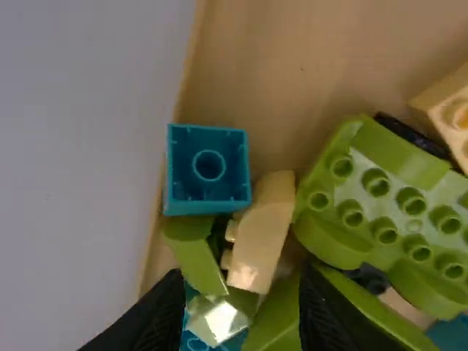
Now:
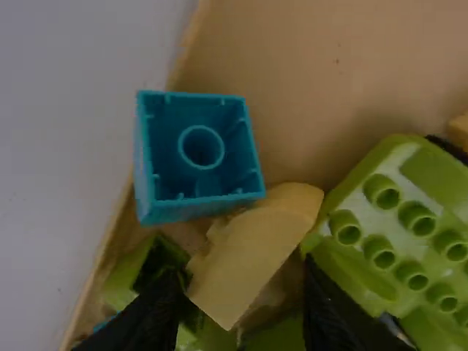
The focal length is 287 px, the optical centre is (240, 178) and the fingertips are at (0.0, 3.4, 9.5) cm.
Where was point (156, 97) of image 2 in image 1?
[180, 128]
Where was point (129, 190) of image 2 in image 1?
[161, 188]
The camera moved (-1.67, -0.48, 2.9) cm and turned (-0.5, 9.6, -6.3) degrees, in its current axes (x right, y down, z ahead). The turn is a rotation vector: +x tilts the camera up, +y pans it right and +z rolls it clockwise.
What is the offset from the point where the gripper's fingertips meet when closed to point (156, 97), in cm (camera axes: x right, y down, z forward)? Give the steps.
Same point in image 1: (180, 128)
Lens distortion: small
Without the rotation = (180, 128) rotated by (0.5, -9.6, 6.3) degrees = (134, 114)
Parallax in x = 134 - 156 = -22 px
Pixels from centre = 134 - 240 = -106 px
Depth = (focal length * move right - pixels from centre * move ahead) / parallax = (287 * (-1.67) - (-106) * 2.9) / (-22) = (-479.29 - (-307.4)) / (-22) = -171.89 / (-22) = 7.8 cm
Right of the camera = (x - centre x) * depth / focal length = (156 - 240) * 7.8 / 287 = -2.3 cm
Down from the camera = (y - centre y) * depth / focal length = (97 - 178) * 7.8 / 287 = -2.2 cm
From the fingertips = (right, down, depth) - fingertips = (-2.3, -2.2, 7.8) - (0.0, 3.4, 9.5) = (-2.3, -5.6, -1.7) cm
Is that point where the fingertips would close? no
